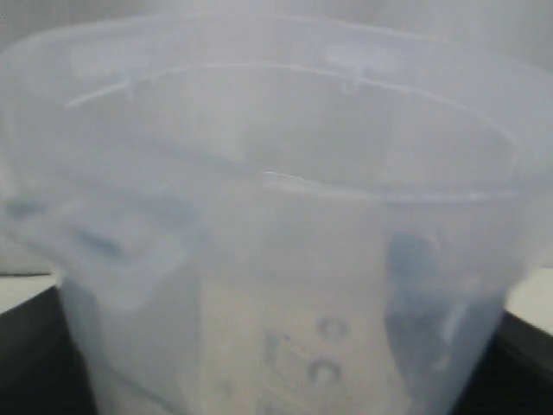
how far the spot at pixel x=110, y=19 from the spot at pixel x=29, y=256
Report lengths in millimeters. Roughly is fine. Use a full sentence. The 3D distance between the spot at pixel x=110, y=19 and the spot at pixel x=29, y=256 comes to 170 mm.
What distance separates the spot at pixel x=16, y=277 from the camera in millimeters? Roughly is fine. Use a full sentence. The estimated depth of the spot at pixel x=16, y=277 from the camera is 289 mm.
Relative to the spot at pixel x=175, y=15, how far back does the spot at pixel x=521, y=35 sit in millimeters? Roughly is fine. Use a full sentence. From the viewpoint, the spot at pixel x=521, y=35 is farther than the spot at pixel x=175, y=15 by approximately 56 mm.
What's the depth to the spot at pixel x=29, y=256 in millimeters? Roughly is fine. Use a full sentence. The estimated depth of the spot at pixel x=29, y=256 from the camera is 286 mm.
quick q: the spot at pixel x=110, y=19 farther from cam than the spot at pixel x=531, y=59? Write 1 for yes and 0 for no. 0
